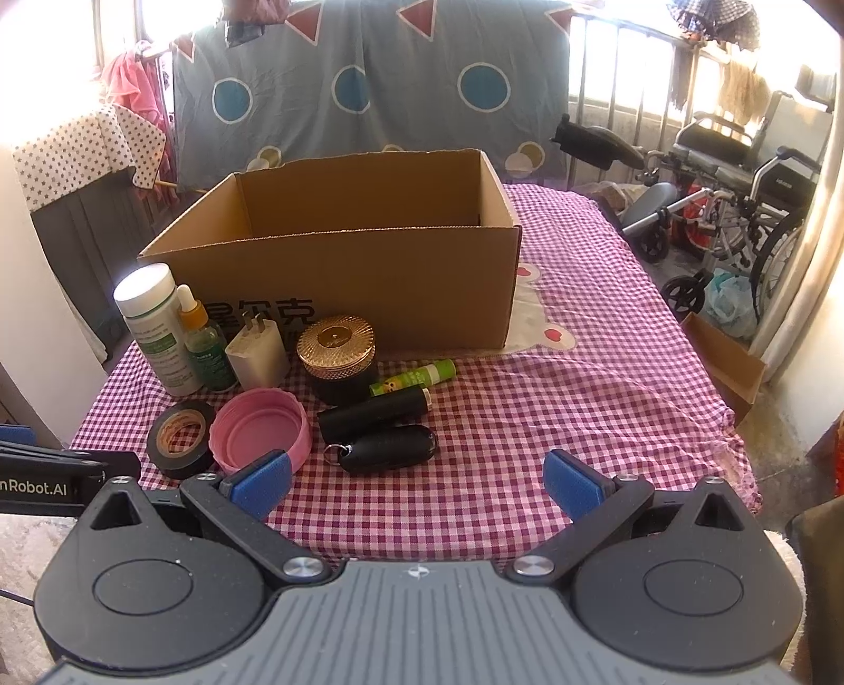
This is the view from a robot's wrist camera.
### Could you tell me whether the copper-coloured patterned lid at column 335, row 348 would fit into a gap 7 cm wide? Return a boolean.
True

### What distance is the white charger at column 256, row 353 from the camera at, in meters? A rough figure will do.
Around 0.26 m

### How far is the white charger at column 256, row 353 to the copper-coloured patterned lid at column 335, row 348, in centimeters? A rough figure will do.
Around 6 cm

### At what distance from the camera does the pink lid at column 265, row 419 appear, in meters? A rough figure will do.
Around 0.27 m

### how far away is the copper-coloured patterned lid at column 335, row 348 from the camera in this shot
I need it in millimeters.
Around 264 mm

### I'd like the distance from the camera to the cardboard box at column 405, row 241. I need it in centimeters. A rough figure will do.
Around 25 cm

